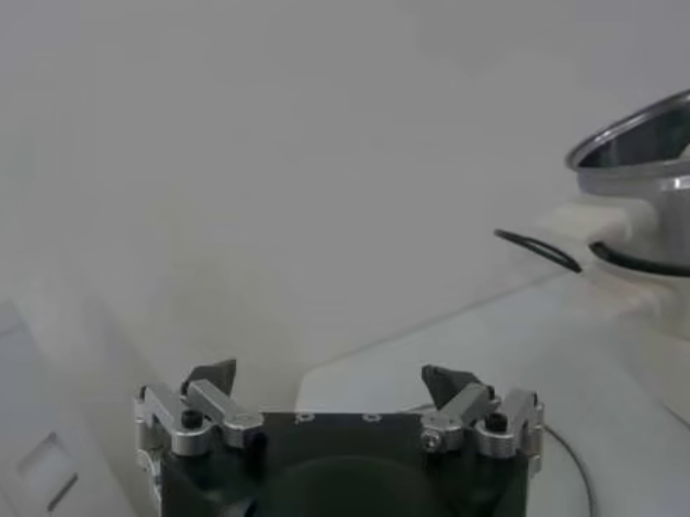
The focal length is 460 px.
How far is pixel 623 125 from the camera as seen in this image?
0.44 metres

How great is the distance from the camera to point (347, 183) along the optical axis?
26.50 inches

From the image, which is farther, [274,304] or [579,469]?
[274,304]

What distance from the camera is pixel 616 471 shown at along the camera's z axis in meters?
0.37

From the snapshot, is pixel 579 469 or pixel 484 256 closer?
pixel 579 469

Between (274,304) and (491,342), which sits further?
(274,304)

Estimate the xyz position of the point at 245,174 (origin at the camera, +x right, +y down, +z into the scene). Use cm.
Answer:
(-14.5, -12.1, 66.0)

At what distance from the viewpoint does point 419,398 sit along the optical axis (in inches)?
21.84

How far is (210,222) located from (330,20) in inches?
12.86

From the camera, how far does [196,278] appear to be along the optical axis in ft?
2.26

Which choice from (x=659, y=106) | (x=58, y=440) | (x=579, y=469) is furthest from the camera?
(x=58, y=440)

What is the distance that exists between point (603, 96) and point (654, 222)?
0.43 meters

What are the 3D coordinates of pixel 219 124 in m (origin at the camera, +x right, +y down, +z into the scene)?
(-0.178, -0.190, 0.643)

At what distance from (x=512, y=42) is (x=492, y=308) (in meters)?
0.37

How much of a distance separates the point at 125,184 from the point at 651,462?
674mm

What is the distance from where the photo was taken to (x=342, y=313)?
2.350 feet

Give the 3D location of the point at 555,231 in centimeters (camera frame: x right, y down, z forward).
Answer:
(15.3, -2.0, 35.1)

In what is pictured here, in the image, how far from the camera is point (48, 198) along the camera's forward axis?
64.5cm

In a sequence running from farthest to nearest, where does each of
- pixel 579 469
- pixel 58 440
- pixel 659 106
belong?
pixel 58 440, pixel 659 106, pixel 579 469

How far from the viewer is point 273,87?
63.7 centimetres

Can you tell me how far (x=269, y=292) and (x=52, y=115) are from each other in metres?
0.40

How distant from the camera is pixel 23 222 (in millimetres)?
649

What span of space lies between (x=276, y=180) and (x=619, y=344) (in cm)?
46.9
